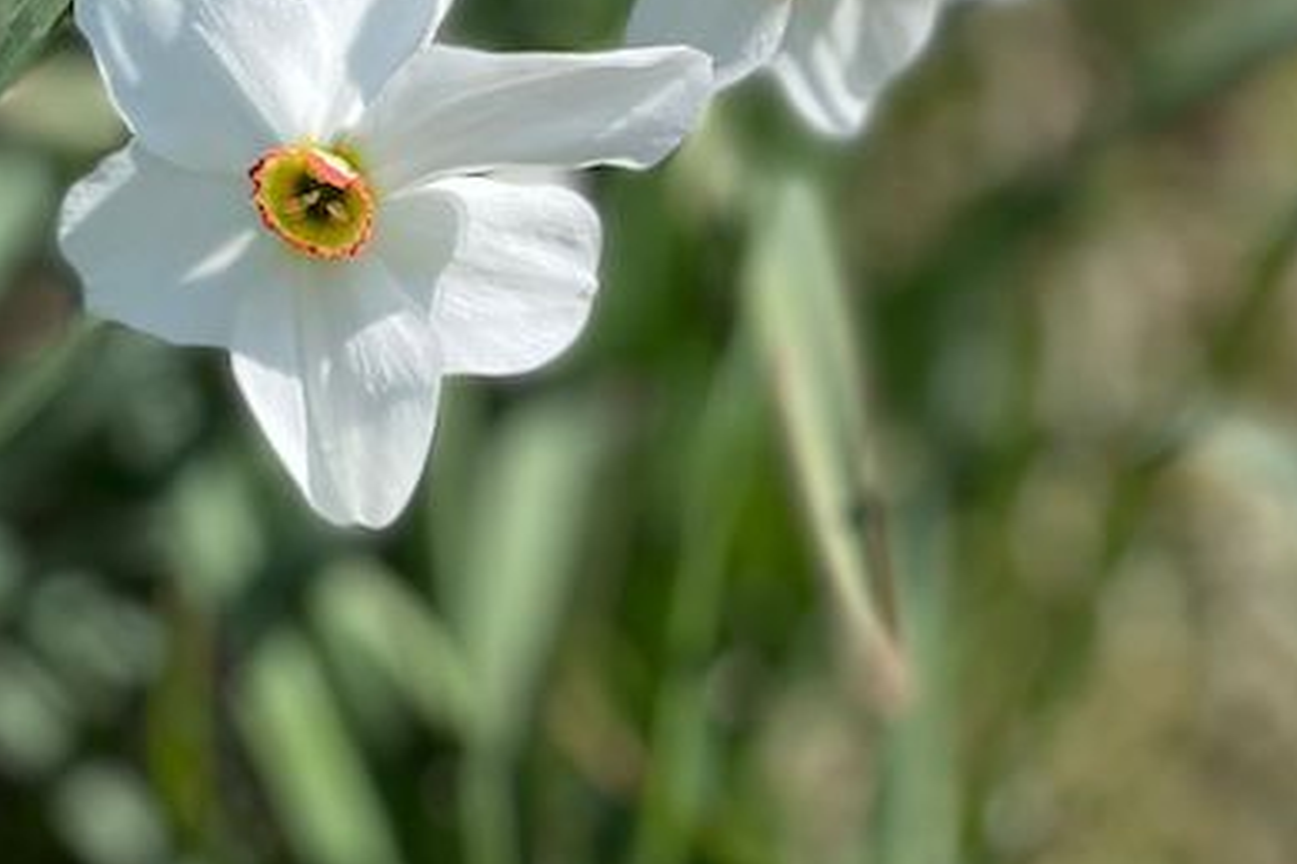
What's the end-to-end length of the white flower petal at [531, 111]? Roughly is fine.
about 1 inch
